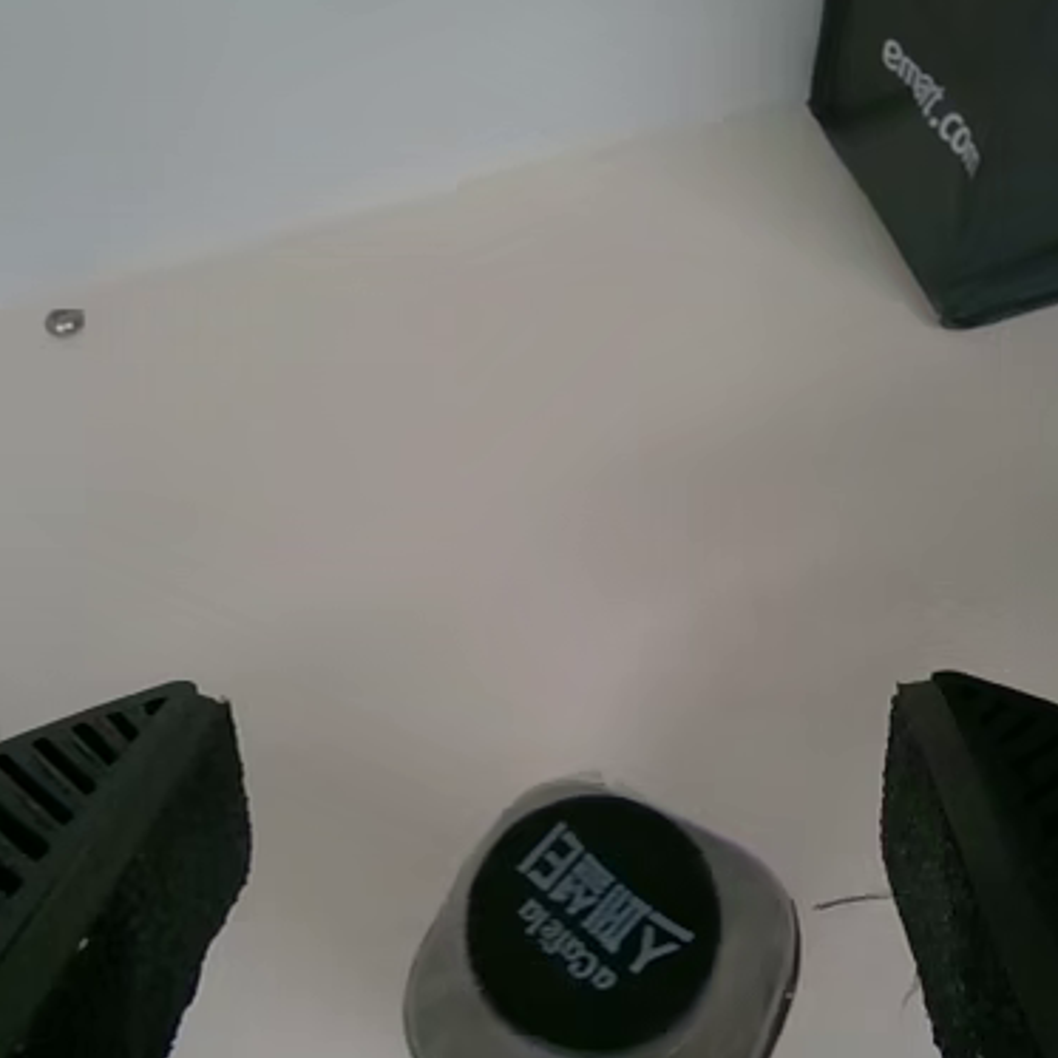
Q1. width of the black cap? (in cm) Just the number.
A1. 3.7

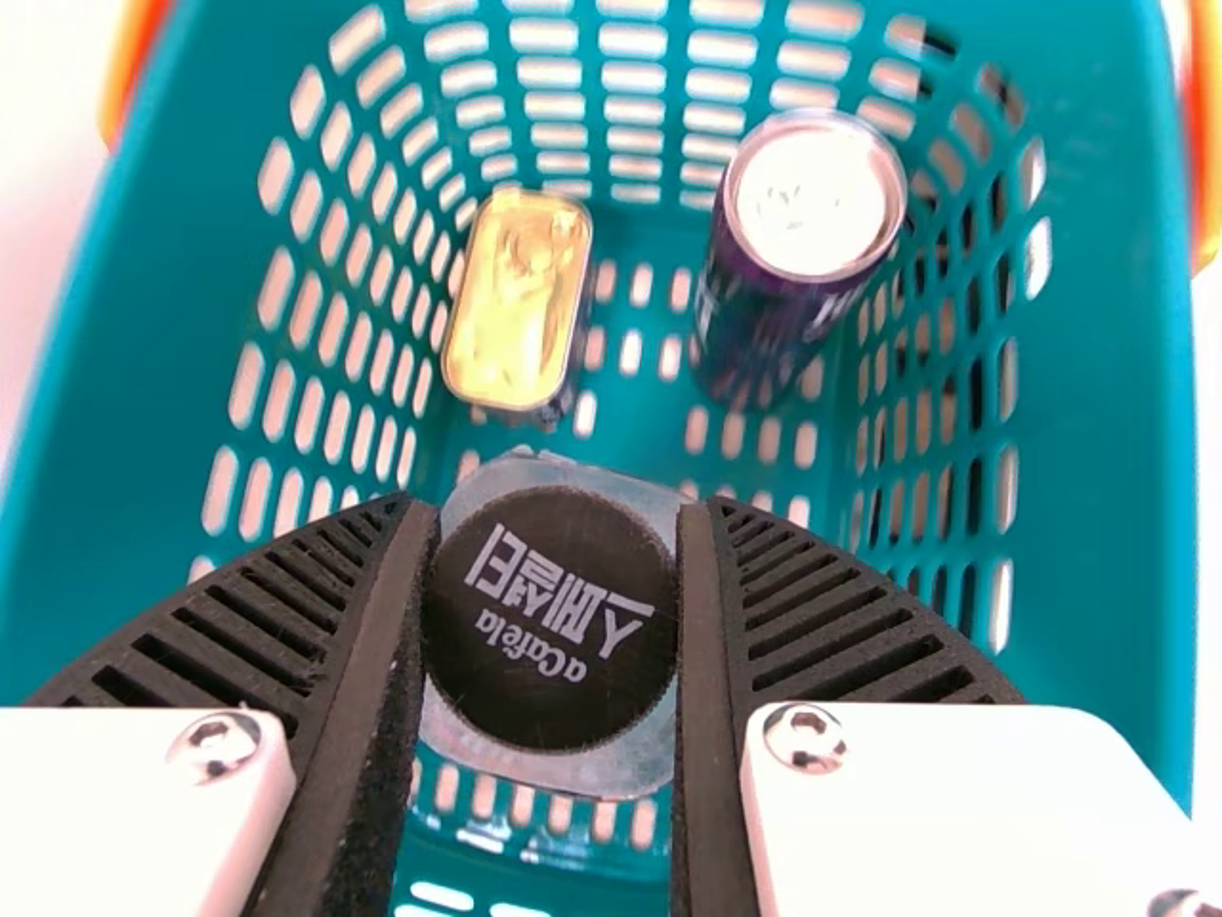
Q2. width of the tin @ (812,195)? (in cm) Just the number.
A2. 5.4

